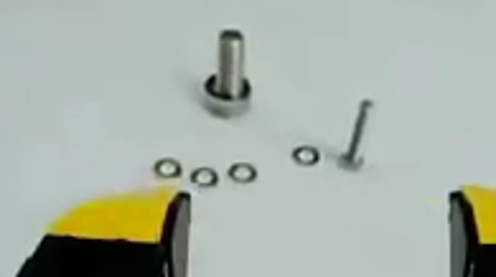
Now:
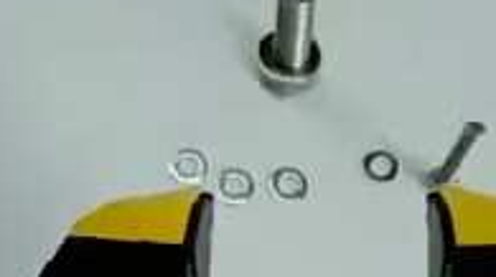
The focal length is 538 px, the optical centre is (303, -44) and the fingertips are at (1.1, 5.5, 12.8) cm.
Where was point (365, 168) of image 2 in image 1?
[294, 158]
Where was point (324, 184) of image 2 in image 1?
[267, 171]
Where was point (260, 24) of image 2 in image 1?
[201, 73]
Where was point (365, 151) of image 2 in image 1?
[293, 146]
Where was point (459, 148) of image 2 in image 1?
[357, 128]
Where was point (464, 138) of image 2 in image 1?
[360, 117]
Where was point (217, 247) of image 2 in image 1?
[193, 244]
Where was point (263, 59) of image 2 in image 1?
[209, 92]
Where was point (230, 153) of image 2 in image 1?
[195, 158]
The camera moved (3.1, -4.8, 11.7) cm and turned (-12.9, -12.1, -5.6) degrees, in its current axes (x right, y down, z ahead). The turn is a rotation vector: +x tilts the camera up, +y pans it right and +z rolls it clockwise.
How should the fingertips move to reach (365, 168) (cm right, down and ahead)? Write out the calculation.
Match in image 1: (294, 158)
Lens distortion: noticeable, but triangulation still works here
Without the rotation = (294, 158) rotated by (12.9, 12.1, 5.6) degrees = (393, 34)
Parallax in y = 34 − 168 = -134 px
Pixels from centre = 34 − (-44) = 78 px
Depth = (focal length × move down − pixels from centre × move ahead) ÷ parallax = (538 × (-4.8) − 78 × 11.7) ÷ (-134) = (-2582.4 − 912.6) ÷ (-134) = -3495 ÷ (-134) = 26.1 cm
Right of the camera ≈ 3.1 cm
Down from the camera ≈ 10.9 cm
From the fingertips = (right, down, depth) − fingertips = (3.1, 10.9, 26.1) − (1.1, 5.5, 12.8) = (2.0, 5.4, 13.3) cm
Is that point where the fingertips would close? no
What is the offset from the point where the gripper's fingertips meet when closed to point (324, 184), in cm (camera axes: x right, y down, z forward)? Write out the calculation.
Match in image 1: (267, 171)
Lens distortion: noticeable, but triangulation still works here
Without the rotation = (267, 171) rotated by (12.9, 12.1, 5.6) degrees = (366, 42)
Parallax in y = 42 − 184 = -142 px
Pixels from centre = 42 − (-44) = 86 px
Depth = (focal length × move down − pixels from centre × move ahead) ÷ parallax = (538 × (-4.8) − 86 × 11.7) ÷ (-142) = (-2582.4 − 1006.2) ÷ (-142) = -3588.6 ÷ (-142) = 25.3 cm
Right of the camera ≈ 1.0 cm
Down from the camera ≈ 11.5 cm
From the fingertips = (right, down, depth) − fingertips = (1.0, 11.5, 25.3) − (1.1, 5.5, 12.8) = (-0.1, 6.0, 12.5) cm
Is that point where the fingertips would close? no
